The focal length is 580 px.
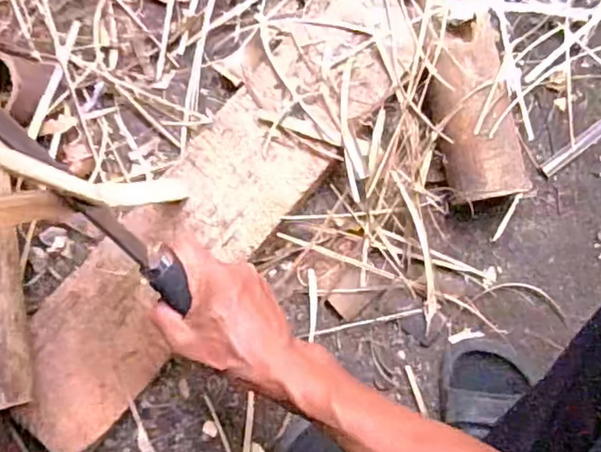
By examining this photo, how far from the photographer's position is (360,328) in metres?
0.65

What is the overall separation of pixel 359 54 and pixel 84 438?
1.475 ft

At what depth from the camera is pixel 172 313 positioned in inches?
18.13

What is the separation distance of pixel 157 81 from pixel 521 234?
433 mm

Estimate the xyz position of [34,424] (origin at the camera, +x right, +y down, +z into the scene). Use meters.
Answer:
(-0.232, 0.178, 0.612)

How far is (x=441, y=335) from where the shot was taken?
62.8 cm

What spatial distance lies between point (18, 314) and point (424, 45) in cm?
45.0

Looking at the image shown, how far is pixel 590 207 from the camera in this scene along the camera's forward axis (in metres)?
0.61

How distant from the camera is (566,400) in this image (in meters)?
0.43

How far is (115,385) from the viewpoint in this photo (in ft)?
2.08

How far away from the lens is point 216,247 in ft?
1.98

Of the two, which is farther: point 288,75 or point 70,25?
point 70,25

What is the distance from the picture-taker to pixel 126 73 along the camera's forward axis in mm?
672

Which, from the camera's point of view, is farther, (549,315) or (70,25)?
(70,25)

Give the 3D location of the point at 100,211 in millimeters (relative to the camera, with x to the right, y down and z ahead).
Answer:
(-130, -12, 435)

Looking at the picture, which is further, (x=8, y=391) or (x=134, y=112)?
(x=134, y=112)

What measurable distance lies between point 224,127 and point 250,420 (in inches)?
11.97

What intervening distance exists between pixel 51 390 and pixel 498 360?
17.24 inches

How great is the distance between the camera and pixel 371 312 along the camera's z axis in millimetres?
644

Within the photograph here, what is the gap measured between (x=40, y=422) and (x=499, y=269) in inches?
18.44

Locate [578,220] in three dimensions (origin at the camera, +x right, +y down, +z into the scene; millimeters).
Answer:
(315, -5, 612)
